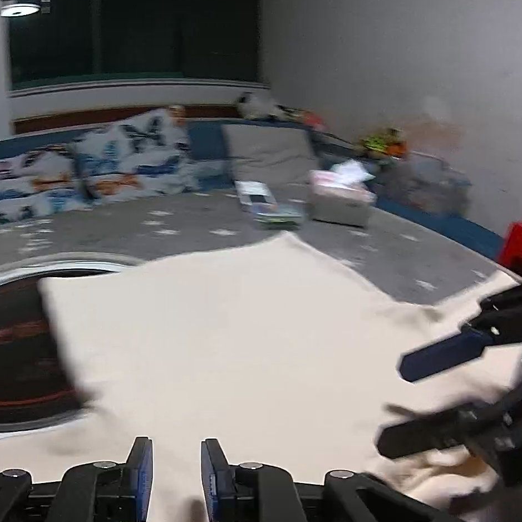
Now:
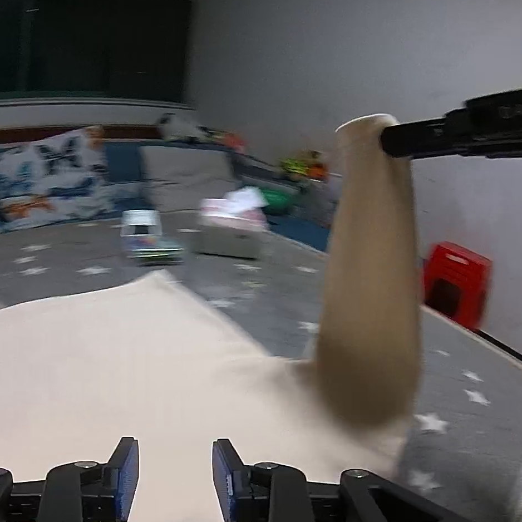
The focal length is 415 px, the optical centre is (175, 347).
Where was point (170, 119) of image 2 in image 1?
[249, 98]
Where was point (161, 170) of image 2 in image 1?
[244, 148]
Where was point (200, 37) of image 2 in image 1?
[270, 16]
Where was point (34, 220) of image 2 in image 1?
[123, 197]
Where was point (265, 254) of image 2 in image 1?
[371, 223]
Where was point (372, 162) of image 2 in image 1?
moved
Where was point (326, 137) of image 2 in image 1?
[404, 115]
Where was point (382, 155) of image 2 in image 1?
moved
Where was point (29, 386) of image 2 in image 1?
[201, 323]
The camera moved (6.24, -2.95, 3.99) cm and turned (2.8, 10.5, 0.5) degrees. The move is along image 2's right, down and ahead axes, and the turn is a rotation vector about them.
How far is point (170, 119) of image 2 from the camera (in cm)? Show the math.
Match in image 1: (249, 98)
Lens distortion: too large to triangulate
Estimated depth ≈ 234.8 cm
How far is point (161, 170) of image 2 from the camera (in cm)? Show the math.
Match in image 1: (244, 148)
Lens distortion: too large to triangulate
Estimated depth ≈ 221.6 cm
